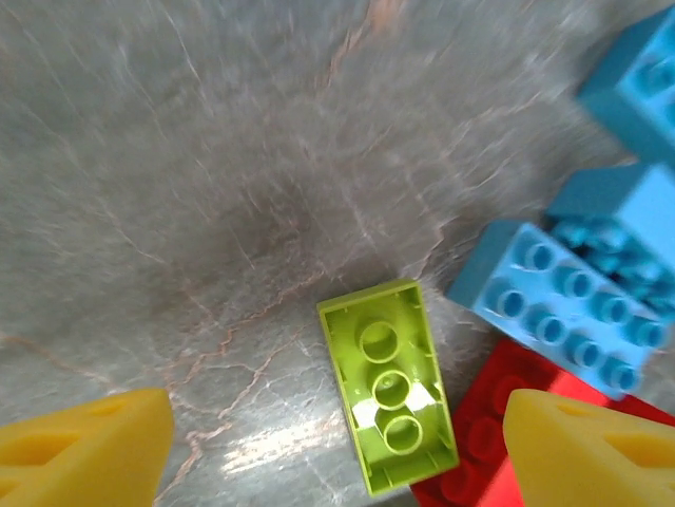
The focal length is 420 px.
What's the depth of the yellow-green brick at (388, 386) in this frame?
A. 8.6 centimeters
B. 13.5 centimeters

B. 13.5 centimeters

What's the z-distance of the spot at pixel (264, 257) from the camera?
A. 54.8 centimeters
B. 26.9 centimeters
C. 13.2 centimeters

C. 13.2 centimeters

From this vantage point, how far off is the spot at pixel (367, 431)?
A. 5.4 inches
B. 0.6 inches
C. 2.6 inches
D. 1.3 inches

A. 5.4 inches

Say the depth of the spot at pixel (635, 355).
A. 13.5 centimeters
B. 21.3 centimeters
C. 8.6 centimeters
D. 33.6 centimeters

A. 13.5 centimeters

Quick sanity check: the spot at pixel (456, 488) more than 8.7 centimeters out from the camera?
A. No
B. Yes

B. Yes

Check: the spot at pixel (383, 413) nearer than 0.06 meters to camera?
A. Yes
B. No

B. No

